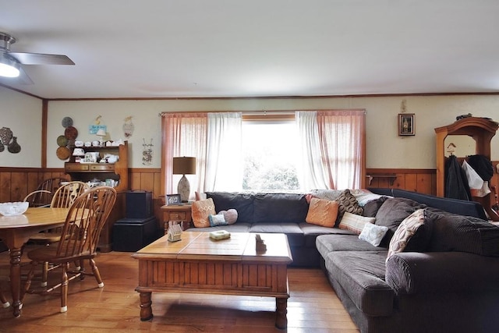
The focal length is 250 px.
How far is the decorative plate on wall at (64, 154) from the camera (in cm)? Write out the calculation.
Edge pixels: (55, 153), (70, 153)
Real size ≈ 25.4 cm
Apparent size = 70 − 55 = 15 px
Distance = focal length × real size ÷ apparent size = 250 × 25.4 ÷ 15 = 423.3 cm
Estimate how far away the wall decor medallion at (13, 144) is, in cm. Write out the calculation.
Edge pixels: (14, 136), (14, 153)
Real size ≈ 26.5 cm
Apparent size = 153 − 136 = 17 px
Distance = focal length × real size ÷ apparent size = 250 × 26.5 ÷ 17 = 389.7 cm
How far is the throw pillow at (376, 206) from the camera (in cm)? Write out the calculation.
Edge pixels: (382, 196), (368, 217)
Real size ≈ 29.5 cm
Apparent size = √((382 − 368)² + (217 − 196)²) = 25 px
Distance = focal length × real size ÷ apparent size = 250 × 29.5 ÷ 25 = 295.0 cm
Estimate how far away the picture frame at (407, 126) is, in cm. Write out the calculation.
Edge pixels: (406, 113), (406, 136)
Real size ≈ 35.1 cm
Apparent size = 136 − 113 = 23 px
Distance = focal length × real size ÷ apparent size = 250 × 35.1 ÷ 23 = 381.5 cm
